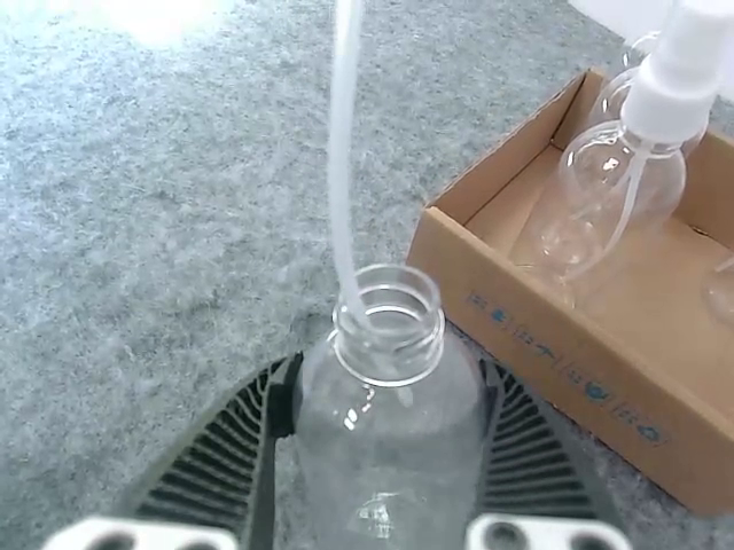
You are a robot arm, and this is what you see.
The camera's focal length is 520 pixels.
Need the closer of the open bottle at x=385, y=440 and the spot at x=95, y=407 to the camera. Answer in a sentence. That would be the open bottle at x=385, y=440.
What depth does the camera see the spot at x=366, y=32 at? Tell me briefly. Somewhere near 43.1cm.
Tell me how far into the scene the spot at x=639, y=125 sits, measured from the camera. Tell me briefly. Close to 17.7cm.
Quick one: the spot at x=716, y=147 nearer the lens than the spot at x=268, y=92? Yes
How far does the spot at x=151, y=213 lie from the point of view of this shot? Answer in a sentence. Its depth is about 28.6cm.
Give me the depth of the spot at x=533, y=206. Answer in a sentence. It's about 32.4cm away.
